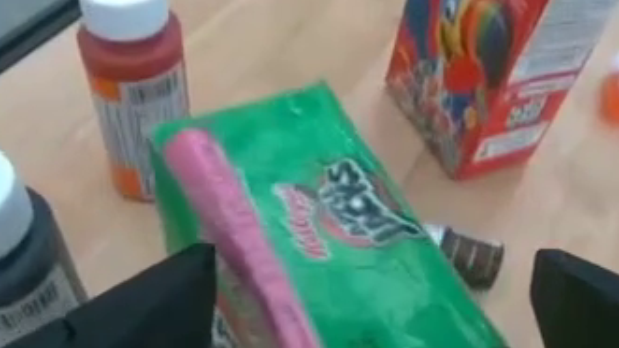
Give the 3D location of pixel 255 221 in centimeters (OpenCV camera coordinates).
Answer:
(-0.9, 0.8, 10.1)

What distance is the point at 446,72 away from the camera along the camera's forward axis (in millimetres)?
256

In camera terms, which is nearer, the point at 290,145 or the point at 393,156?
the point at 290,145

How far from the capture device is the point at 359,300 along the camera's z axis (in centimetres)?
9.4

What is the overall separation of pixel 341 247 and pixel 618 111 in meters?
0.26

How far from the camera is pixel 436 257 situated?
10.2cm

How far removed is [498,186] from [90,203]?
0.18 metres

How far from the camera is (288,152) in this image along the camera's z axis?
11.2 cm

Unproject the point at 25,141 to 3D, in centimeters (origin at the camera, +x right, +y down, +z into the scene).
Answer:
(-12.5, -1.5, 27.1)

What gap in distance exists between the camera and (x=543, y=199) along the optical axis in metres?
0.27

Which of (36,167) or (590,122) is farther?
(590,122)

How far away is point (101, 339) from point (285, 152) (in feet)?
0.17

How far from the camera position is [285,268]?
9.6cm

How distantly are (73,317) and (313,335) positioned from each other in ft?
0.11

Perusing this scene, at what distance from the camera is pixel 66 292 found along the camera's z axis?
0.17 metres

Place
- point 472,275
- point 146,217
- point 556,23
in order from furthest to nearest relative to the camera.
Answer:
point 146,217 > point 472,275 > point 556,23

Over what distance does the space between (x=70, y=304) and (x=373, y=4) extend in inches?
9.94

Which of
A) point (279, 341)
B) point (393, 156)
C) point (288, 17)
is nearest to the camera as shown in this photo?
point (279, 341)

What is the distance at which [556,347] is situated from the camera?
0.313 ft

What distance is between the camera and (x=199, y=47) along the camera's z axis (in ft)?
1.05

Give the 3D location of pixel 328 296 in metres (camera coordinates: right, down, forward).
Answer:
(0.003, 0.019, 0.094)

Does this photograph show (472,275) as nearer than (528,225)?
Yes

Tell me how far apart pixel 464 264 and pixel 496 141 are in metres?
0.06
